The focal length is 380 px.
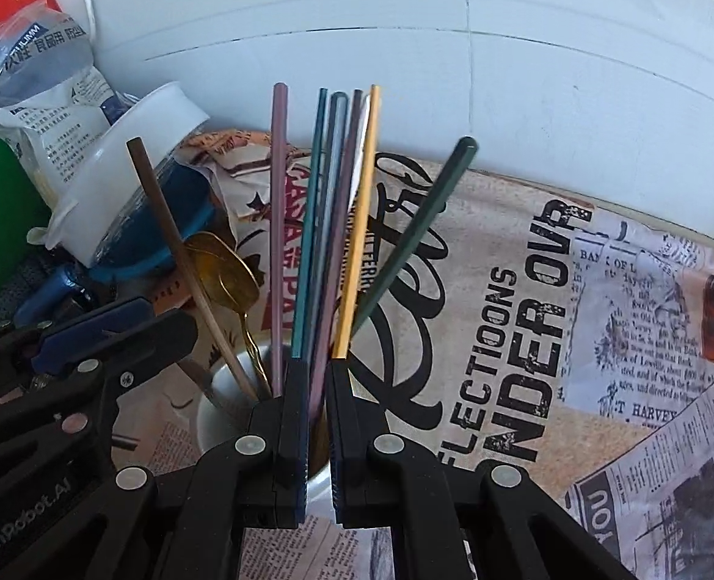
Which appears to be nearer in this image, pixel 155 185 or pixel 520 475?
pixel 520 475

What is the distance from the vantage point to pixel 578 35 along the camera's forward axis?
17.3 centimetres

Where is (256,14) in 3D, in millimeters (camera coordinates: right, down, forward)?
(-74, -223, 237)

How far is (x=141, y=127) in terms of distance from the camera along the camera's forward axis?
0.735 feet

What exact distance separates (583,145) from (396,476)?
0.283m

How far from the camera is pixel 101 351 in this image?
0.097m

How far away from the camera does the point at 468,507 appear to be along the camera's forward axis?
0.221ft

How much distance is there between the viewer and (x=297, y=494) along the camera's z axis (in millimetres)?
68

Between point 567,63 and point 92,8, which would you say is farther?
point 92,8

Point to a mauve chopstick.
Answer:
(335, 248)

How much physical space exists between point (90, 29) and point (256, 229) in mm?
296

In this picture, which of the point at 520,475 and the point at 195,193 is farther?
the point at 195,193

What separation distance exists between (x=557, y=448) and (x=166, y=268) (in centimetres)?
36.0

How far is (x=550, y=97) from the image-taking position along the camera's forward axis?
0.222 metres

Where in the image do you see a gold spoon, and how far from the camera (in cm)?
(223, 272), 17.3 cm

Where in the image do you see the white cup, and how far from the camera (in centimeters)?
(221, 419), 18.8 centimeters

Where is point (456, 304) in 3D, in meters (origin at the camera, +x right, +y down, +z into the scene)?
(0.080, 0.012, 0.295)

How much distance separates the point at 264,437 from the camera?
82 millimetres

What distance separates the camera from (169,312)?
124 millimetres

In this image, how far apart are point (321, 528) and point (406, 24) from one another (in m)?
0.354
